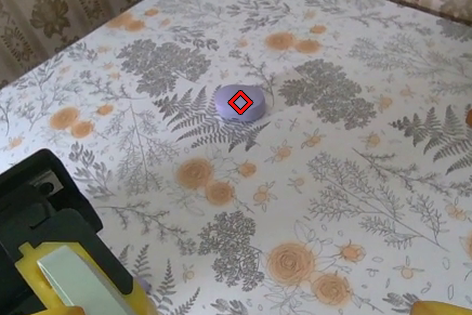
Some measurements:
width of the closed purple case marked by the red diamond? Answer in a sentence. My estimate is 5.9 cm.
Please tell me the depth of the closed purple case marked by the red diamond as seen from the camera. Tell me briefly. Roughly 47.9 cm from the viewpoint.
